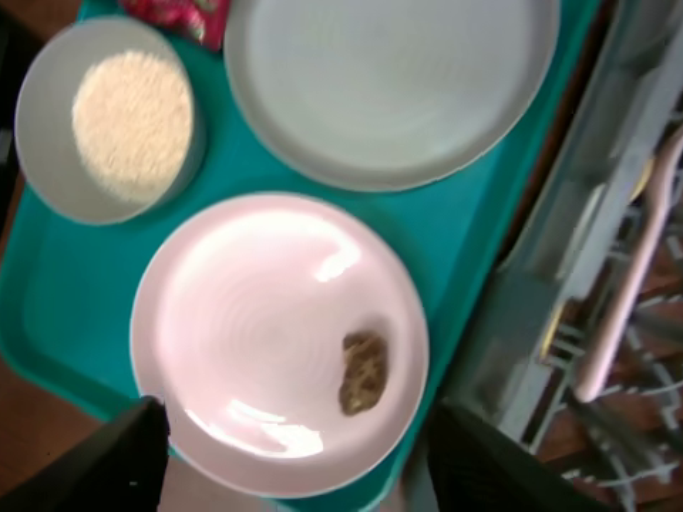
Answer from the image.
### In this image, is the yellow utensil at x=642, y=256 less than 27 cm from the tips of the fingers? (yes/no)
Yes

